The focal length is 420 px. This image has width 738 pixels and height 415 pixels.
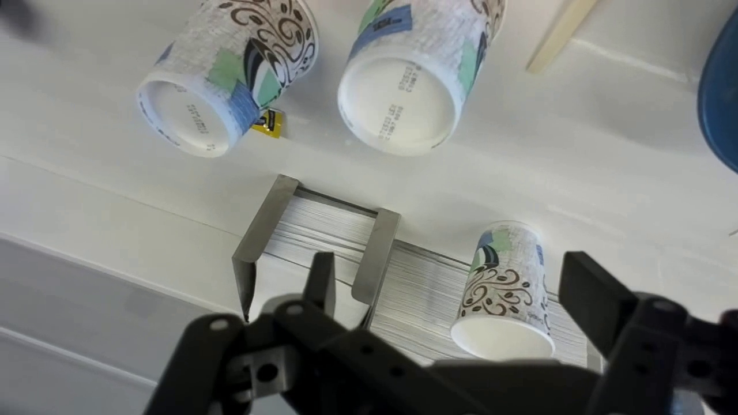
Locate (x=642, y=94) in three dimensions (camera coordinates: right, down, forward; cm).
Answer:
(18.1, -7.8, 28.2)

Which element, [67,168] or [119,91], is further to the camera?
[67,168]

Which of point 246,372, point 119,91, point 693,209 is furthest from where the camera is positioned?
point 119,91

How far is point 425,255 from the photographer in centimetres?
49.4

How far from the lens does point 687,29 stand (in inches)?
9.66

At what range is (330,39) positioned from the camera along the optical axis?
316 mm

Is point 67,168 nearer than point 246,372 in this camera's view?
No

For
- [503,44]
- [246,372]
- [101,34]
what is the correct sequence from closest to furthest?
[246,372] → [503,44] → [101,34]

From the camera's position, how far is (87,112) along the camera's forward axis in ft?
1.540

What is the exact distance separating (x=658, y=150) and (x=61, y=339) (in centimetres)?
63.3

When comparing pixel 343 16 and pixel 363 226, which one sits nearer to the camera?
pixel 343 16

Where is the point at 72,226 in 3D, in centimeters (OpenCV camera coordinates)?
(-40.0, 2.1, 56.6)

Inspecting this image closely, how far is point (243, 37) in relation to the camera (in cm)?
26.1

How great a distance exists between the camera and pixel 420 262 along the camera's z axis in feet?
1.601

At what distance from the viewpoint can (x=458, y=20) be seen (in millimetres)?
205

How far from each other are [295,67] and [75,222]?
45.0 cm

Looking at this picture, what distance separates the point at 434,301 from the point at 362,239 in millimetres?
105

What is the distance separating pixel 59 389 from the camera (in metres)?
0.466

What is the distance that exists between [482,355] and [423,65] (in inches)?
11.74

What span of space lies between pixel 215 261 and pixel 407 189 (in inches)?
11.79

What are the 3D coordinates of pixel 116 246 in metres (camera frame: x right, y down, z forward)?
(-0.338, 0.048, 0.559)

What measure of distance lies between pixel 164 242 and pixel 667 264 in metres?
0.587

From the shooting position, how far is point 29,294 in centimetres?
51.6
